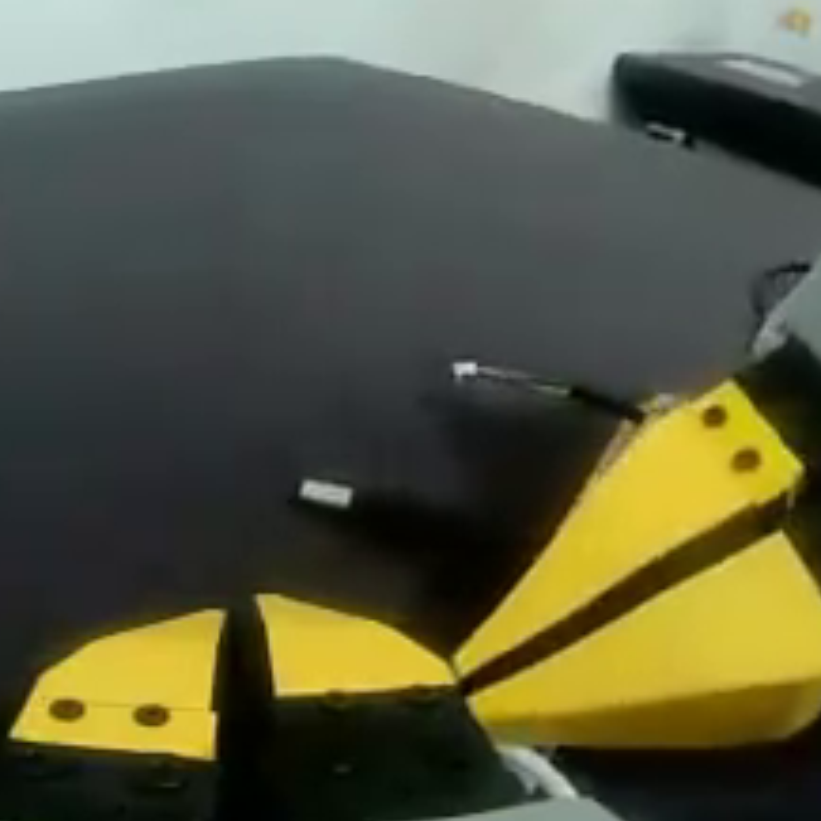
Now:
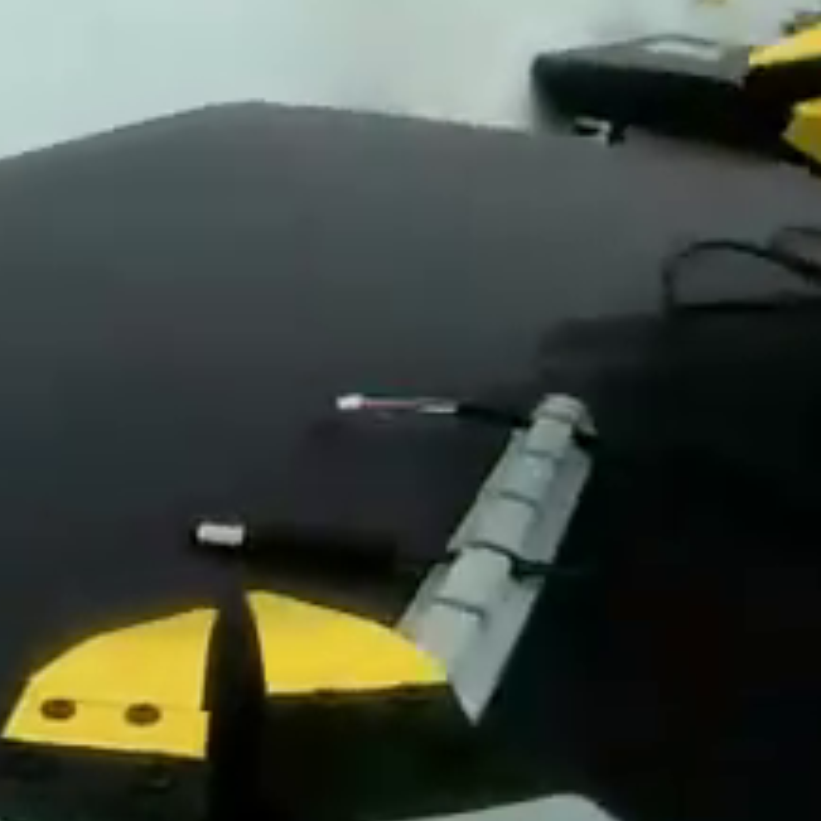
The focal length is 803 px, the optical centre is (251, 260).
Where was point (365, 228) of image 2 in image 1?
[460, 199]
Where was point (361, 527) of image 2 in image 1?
[468, 501]
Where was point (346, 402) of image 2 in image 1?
[461, 369]
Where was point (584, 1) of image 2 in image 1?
[671, 13]
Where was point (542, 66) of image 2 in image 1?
[624, 66]
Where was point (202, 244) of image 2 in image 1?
[297, 192]
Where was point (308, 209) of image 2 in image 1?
[402, 173]
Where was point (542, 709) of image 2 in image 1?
hidden
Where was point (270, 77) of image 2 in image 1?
[361, 39]
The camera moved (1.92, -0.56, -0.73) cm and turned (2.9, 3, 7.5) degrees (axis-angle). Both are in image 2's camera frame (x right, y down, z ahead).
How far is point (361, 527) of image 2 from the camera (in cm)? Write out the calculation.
Same point in image 1: (468, 501)
Lens distortion: too large to triangulate
Depth by eye ~ 16.0 cm
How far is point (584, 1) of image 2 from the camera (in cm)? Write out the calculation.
Same point in image 1: (671, 13)
Lens distortion: too large to triangulate
Depth by eye ~ 126.4 cm
